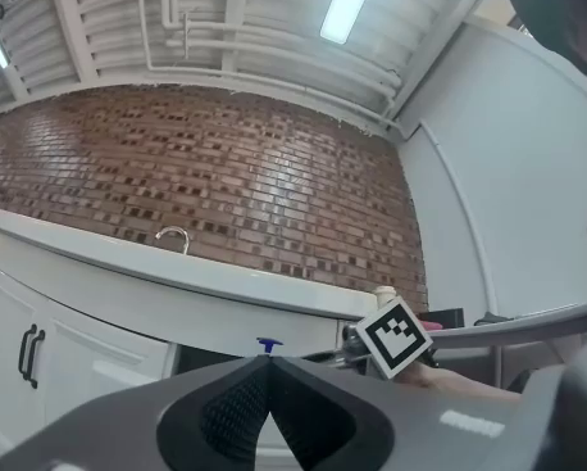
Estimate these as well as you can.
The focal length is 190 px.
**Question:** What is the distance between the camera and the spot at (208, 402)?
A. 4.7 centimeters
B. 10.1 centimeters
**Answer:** A

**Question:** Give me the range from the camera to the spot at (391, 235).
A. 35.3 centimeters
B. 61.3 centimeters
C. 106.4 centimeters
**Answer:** C

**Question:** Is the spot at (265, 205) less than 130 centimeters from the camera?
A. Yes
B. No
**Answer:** A

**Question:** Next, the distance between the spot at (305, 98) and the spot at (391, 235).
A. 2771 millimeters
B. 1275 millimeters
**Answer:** B

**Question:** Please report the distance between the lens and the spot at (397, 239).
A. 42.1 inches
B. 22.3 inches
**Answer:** A

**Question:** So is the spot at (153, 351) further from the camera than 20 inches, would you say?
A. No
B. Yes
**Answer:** A

